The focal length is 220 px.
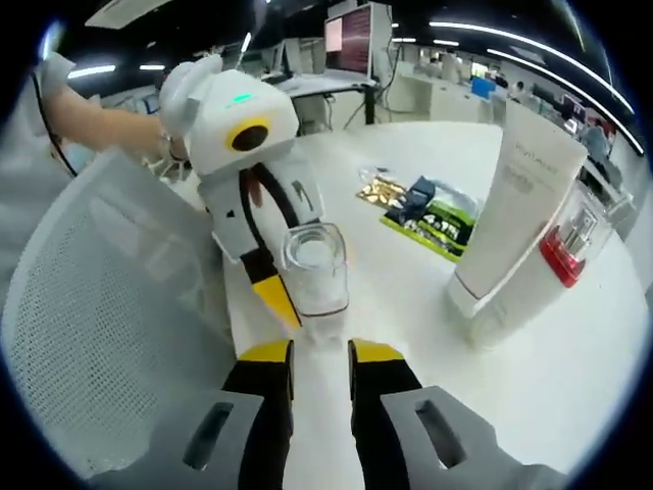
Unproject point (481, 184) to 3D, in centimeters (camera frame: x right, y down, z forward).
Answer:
(30.7, -12.1, 32.6)

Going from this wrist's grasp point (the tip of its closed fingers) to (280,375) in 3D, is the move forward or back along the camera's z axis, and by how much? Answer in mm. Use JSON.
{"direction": "back", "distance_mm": 57}

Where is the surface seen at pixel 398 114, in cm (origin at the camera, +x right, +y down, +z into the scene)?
(119.8, -209.0, 283.2)

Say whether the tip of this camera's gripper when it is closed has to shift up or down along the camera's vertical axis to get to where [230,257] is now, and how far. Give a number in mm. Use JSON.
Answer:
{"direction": "up", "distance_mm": 47}

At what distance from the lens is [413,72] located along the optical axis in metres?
2.411

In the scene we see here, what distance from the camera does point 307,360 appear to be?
0.557 ft

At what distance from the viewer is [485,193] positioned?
0.306 metres

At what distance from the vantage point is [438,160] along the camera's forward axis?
1.268 feet

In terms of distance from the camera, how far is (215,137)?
3.76 inches

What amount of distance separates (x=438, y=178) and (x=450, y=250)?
0.177 metres

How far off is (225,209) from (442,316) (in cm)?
21.5

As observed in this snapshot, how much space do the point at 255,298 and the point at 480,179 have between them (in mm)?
449

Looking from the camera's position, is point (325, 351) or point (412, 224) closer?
point (325, 351)

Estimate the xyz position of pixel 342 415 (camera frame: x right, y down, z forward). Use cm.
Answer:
(1.6, 13.6, 13.4)

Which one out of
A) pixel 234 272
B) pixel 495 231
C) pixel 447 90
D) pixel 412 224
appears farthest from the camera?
pixel 447 90

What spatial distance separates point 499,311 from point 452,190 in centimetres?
25.2

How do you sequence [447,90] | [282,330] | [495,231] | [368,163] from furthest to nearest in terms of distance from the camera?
1. [447,90]
2. [368,163]
3. [282,330]
4. [495,231]

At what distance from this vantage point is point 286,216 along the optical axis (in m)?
0.168

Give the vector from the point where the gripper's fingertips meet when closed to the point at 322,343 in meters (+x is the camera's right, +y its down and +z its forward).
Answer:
(-0.011, 0.031, 0.052)

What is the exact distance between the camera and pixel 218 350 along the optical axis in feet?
0.603

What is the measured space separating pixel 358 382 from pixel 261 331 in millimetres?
143

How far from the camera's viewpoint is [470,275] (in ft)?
0.509

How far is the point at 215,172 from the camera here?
127mm

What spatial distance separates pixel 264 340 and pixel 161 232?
6.74 inches

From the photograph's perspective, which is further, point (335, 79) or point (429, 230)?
point (335, 79)

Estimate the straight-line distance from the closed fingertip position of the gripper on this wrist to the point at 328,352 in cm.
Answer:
6.0

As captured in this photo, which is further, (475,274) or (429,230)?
(429,230)
